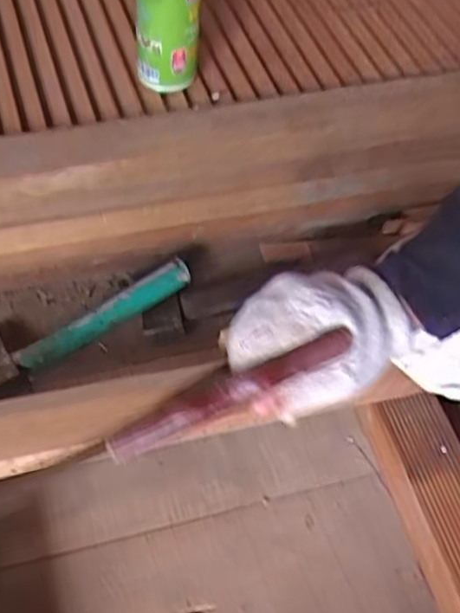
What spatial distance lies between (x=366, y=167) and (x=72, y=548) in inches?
20.63

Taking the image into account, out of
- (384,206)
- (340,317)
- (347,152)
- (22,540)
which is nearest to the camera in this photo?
(340,317)

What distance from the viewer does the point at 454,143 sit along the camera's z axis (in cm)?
80.9

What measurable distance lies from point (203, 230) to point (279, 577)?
396mm

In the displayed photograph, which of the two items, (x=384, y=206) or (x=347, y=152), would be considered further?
(x=384, y=206)

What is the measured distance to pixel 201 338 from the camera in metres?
0.749

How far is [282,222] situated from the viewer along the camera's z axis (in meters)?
0.816

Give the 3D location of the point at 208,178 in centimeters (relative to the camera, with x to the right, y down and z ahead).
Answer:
(-2.5, -13.3, 72.6)

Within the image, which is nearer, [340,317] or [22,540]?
[340,317]

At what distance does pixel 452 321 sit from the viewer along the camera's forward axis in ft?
1.619

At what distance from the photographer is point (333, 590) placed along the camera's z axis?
602 millimetres

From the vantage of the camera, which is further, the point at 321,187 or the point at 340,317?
the point at 321,187

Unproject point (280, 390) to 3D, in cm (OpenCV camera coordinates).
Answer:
(3.1, 5.4, 41.2)

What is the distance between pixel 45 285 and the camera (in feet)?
2.557

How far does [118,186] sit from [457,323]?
0.372 metres

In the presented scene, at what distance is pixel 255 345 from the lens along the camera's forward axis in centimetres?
40.7

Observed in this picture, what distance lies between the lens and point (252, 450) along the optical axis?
2.202ft

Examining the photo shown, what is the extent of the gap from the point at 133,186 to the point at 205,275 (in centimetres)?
17.0

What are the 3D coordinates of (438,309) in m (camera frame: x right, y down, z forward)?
(0.147, 0.004, 0.486)

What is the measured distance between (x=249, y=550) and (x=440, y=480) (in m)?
0.195

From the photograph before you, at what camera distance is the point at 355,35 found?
0.897 m

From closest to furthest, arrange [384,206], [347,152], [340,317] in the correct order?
[340,317] → [347,152] → [384,206]

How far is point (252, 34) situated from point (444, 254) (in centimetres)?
48.5
